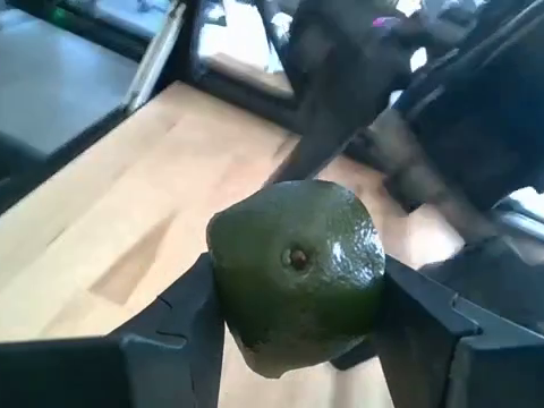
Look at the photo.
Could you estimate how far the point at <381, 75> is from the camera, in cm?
15.4 centimeters
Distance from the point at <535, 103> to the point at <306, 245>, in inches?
4.2 inches
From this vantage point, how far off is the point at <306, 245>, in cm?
8.7 centimeters
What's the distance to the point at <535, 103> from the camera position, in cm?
13.1 centimeters
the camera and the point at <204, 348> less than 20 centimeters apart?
Yes
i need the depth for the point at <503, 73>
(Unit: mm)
133 millimeters
